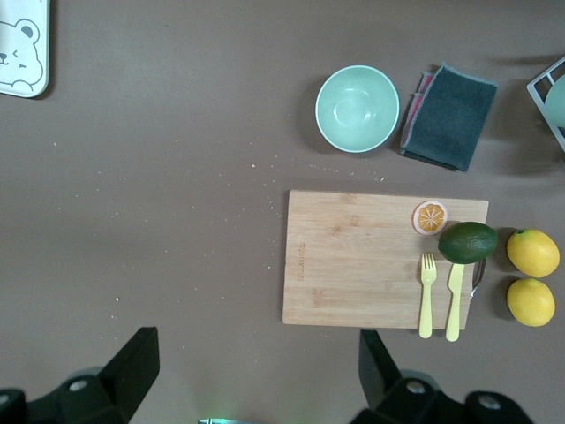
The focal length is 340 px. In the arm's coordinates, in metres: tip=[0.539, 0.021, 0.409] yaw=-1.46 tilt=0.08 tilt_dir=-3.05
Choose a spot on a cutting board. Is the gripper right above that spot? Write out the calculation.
Cutting board: pixel (356, 247)
Where the gripper would land: (275, 200)
Offset right in the picture: about 0.132 m
Offset up in the picture: about -0.078 m
Picture right, in the arm's axes = (cos(yaw), sin(yaw)) = (cos(-1.46), sin(-1.46)) = (0.111, -0.994)
Picture up, in the arm's axes = (-sin(yaw), cos(yaw)) = (0.994, 0.111)
Move = offset right * picture right + offset up * picture up = 0.132 * (0.111, -0.994) + (-0.078) * (0.994, 0.111) = (-0.063, -0.140) m
Goal = tip + move = (0.539, 0.021) + (-0.063, -0.140) = (0.476, -0.119) m
Distance to move = sqrt((-0.063)^2 + (-0.140)^2) = 0.154 m
Lined up (within 0.02 m)? 0.154 >= 0.02, so no
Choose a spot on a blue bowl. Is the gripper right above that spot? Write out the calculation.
Blue bowl: pixel (357, 105)
Where the gripper would land: (275, 200)
Offset right in the picture: about 0.127 m
Offset up in the picture: about 0.149 m
Picture right, in the arm's axes = (cos(yaw), sin(yaw)) = (cos(-1.46), sin(-1.46)) = (0.111, -0.994)
Picture up, in the arm's axes = (-sin(yaw), cos(yaw)) = (0.994, 0.111)
Move = offset right * picture right + offset up * picture up = 0.127 * (0.111, -0.994) + 0.149 * (0.994, 0.111) = (0.162, -0.110) m
Goal = tip + move = (0.539, 0.021) + (0.162, -0.110) = (0.701, -0.089) m
Distance to move = sqrt(0.162^2 + (-0.110)^2) = 0.196 m
Lined up (within 0.02 m)? 0.196 >= 0.02, so no
